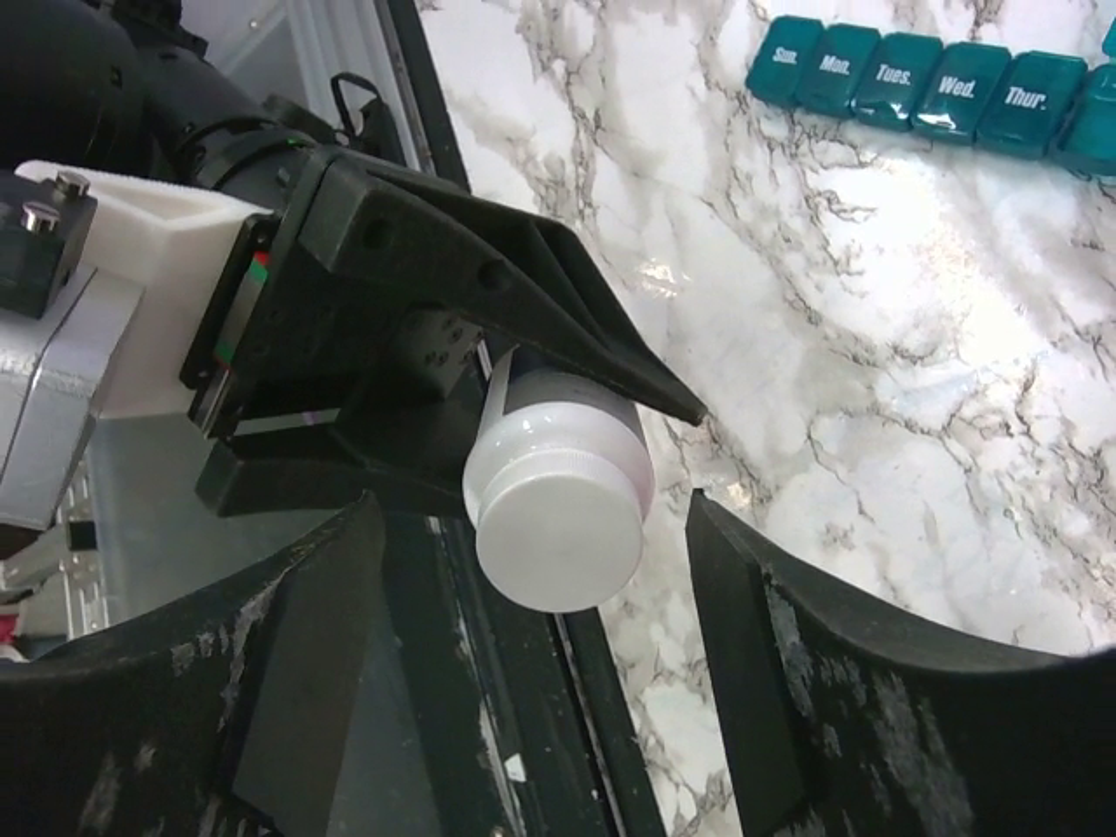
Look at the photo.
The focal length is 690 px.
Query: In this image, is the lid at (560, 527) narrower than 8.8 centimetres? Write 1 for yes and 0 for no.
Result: 1
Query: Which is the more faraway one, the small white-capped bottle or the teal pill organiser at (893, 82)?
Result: The teal pill organiser is deeper.
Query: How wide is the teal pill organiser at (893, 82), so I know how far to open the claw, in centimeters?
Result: Looks like 2.8 centimetres.
